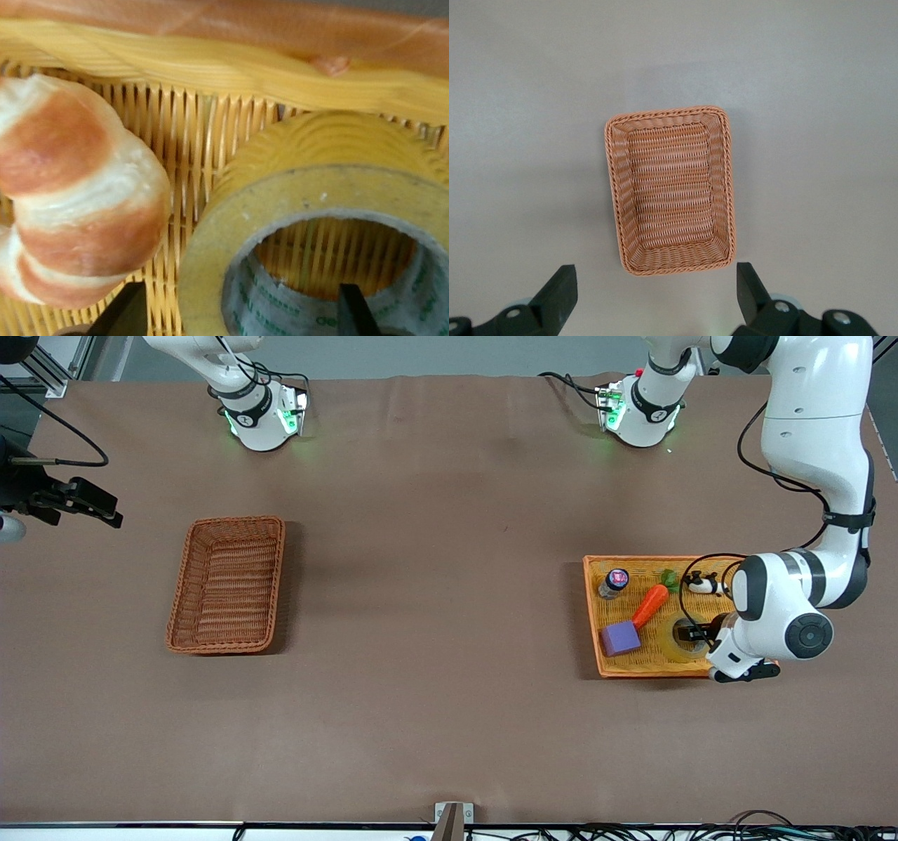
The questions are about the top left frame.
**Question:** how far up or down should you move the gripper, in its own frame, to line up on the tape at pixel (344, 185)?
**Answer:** Up by 0.061 meters

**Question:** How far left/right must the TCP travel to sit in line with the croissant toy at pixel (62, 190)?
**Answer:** Left by 0.051 meters

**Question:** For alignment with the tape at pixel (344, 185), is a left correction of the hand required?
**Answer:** No

